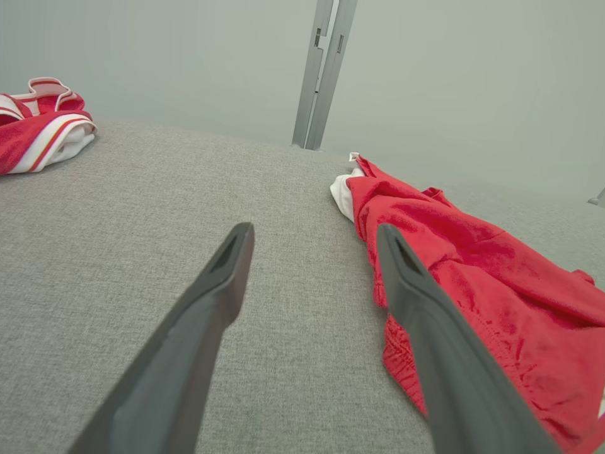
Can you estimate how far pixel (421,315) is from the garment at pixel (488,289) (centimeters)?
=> Approx. 16.5 cm
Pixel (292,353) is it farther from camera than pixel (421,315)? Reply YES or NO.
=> YES
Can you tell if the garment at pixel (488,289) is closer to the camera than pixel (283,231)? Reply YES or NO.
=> YES
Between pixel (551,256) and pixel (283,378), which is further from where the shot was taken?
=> Pixel (551,256)
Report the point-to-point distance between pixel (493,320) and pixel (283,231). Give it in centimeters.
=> Approx. 16.7 cm
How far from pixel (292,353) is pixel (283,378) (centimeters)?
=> Approx. 1.6 cm
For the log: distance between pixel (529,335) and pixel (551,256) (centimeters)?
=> Approx. 21.1 cm
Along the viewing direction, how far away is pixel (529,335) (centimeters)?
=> Approx. 17.6 cm
